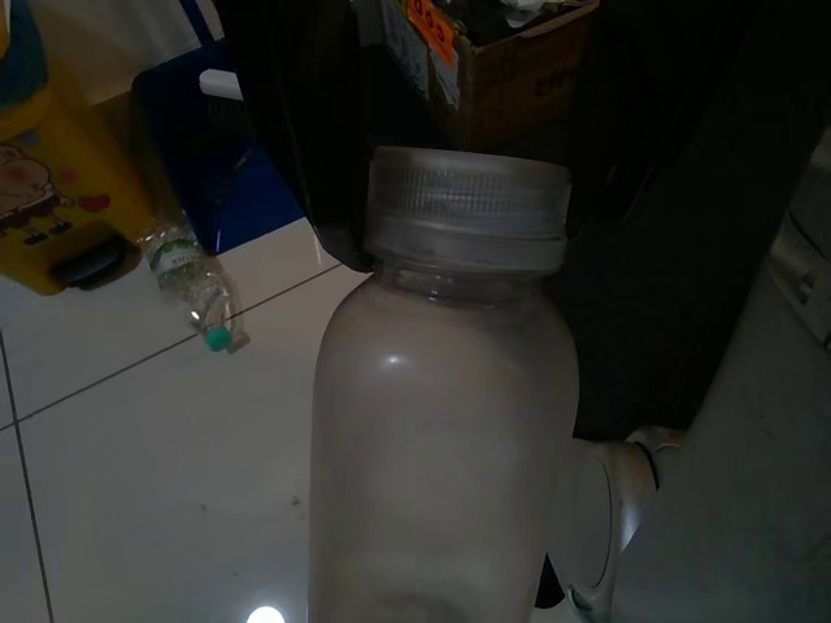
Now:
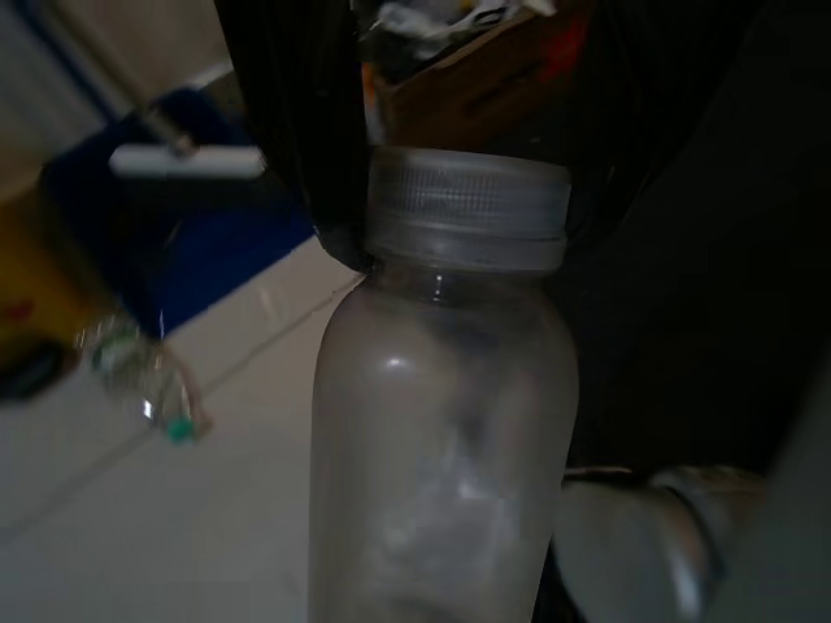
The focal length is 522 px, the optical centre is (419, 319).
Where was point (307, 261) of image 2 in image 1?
hidden
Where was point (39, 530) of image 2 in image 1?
[81, 403]
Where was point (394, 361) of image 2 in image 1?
moved
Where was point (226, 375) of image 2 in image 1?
[269, 299]
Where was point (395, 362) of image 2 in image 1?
moved
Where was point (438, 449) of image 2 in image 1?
moved
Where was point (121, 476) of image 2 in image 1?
[159, 371]
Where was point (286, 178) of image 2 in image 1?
on the gripper
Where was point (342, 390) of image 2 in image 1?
on the gripper
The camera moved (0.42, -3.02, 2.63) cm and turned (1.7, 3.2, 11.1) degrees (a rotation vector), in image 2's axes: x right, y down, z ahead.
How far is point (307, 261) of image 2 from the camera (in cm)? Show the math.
Same point in image 1: hidden, so can't triangulate
Depth ≈ 64.8 cm
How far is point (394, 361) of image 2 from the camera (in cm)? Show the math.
Same point in image 1: it moved, so can't triangulate
Depth ≈ 9.2 cm
